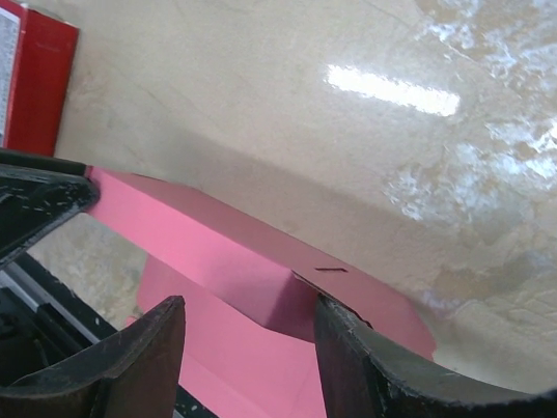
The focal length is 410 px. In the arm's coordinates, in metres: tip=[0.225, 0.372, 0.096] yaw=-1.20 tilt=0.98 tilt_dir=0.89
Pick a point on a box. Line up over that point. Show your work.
Box: at (31, 52)
Going straight down, the gripper lands at: (249, 303)
Gap right in the picture ~ -0.233 m
Gap up in the picture ~ 0.162 m
Picture right, in the arm's axes = (cos(yaw), sin(yaw)) = (cos(-1.20), sin(-1.20)) = (0.362, -0.932)
Picture up, in the arm's axes = (-sin(yaw), cos(yaw)) = (0.932, 0.362)
Move = gap right * picture right + gap up * picture up = -0.233 * (0.362, -0.932) + 0.162 * (0.932, 0.362) = (0.067, 0.276) m
Target = tip + move = (0.225, 0.372) + (0.067, 0.276) = (0.292, 0.648) m
Length of the move = sqrt(0.067**2 + 0.276**2) = 0.284 m
Lined up to begin with (within 0.02 m)? 0.284 >= 0.02, so no
